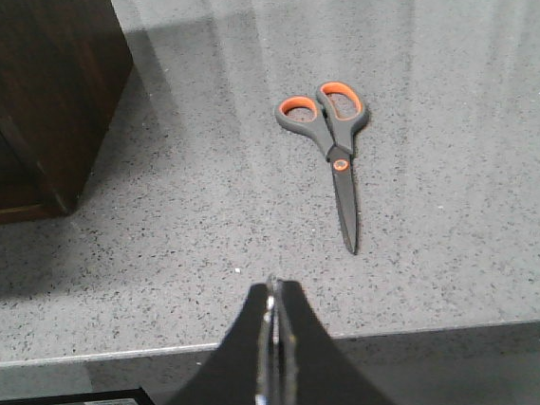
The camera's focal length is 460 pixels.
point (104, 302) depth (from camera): 30.7 centimeters
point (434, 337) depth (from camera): 26.2 centimeters
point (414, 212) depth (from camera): 31.9 centimeters
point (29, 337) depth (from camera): 29.8 centimeters
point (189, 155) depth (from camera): 40.8 centimeters
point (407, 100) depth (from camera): 41.4 centimeters
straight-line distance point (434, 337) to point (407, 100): 22.8 centimeters
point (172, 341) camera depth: 27.9 centimeters
